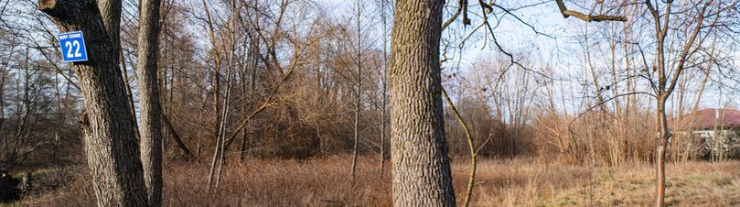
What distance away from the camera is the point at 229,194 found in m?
8.80

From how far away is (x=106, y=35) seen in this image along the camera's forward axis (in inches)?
163

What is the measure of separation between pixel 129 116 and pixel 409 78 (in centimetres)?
251

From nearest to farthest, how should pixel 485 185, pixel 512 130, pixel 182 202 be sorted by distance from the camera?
pixel 182 202 → pixel 485 185 → pixel 512 130

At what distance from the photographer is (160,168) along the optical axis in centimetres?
619

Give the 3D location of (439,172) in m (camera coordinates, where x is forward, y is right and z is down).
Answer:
(3.46, 0.51, 0.50)

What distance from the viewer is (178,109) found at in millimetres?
16800

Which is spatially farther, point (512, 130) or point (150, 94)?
point (512, 130)

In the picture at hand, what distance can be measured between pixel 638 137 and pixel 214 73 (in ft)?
45.0

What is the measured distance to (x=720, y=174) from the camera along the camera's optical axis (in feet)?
34.9

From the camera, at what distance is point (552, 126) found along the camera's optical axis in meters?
18.1

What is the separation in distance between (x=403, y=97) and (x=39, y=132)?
28.7 meters

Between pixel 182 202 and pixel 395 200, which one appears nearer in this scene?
pixel 395 200

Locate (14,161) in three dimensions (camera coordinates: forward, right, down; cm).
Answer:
(2272, -1615, 266)

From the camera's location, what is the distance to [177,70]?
1495cm

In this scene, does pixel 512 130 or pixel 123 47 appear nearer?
pixel 123 47

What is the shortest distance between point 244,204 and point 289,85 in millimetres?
8600

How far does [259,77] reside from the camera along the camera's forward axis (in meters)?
16.7

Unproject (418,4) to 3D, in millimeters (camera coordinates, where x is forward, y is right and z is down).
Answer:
(3519, 359, -726)

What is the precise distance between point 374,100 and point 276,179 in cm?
318

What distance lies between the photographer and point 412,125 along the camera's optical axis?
11.3ft

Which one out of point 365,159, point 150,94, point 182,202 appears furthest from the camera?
point 365,159

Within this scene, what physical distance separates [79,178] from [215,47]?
12.9ft
